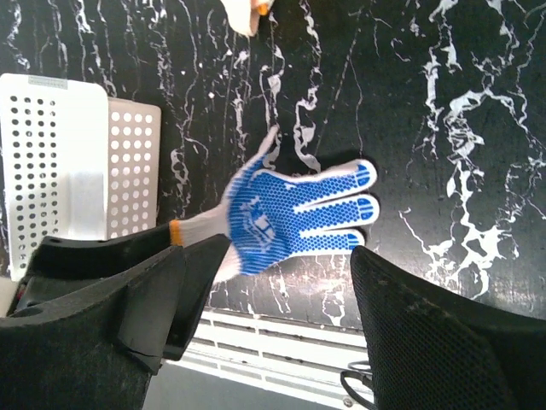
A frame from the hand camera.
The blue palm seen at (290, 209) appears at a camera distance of 34.7 cm.
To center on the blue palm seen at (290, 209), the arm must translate right.
